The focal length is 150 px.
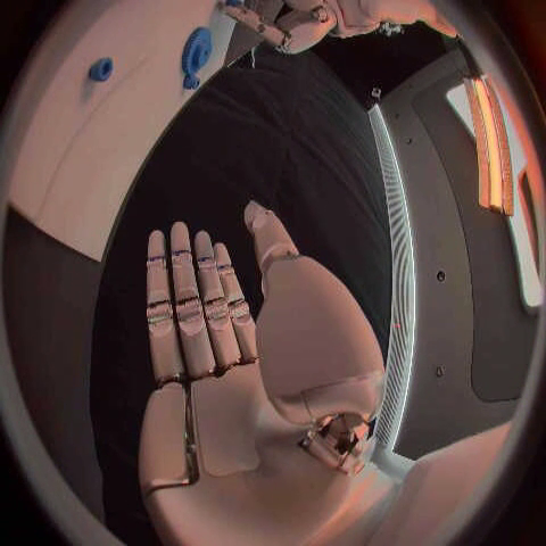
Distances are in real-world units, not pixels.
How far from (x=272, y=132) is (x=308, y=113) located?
49.7 cm

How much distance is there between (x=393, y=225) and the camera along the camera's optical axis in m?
1.388

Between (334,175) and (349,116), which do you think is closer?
(334,175)

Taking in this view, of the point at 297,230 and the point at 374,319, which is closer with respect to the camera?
the point at 297,230

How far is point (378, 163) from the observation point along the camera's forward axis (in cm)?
149.9

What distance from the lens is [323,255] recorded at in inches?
31.50

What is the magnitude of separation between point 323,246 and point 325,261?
66 millimetres

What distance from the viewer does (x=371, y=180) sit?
4.201 ft

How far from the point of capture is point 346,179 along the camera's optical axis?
1.009 metres

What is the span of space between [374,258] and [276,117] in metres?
1.127

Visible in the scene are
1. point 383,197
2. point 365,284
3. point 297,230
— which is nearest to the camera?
point 297,230

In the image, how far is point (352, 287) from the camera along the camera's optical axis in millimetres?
911

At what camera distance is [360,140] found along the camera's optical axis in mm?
1284

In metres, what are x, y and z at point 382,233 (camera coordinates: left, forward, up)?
(-1.129, 1.264, 0.310)

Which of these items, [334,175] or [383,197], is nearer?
[334,175]

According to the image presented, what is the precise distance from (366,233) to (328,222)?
19.97 inches

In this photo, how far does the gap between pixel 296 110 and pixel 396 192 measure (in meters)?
1.477

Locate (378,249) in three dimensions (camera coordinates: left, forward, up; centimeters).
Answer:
(-98.0, 117.2, 16.6)

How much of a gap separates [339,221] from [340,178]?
306mm

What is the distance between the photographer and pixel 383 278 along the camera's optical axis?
1192 millimetres

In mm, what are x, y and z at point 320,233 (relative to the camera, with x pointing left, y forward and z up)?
(-277, 799, 170)

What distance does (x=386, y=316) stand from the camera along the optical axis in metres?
1.181

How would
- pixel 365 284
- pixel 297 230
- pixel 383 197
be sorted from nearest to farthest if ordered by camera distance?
pixel 297 230 → pixel 365 284 → pixel 383 197
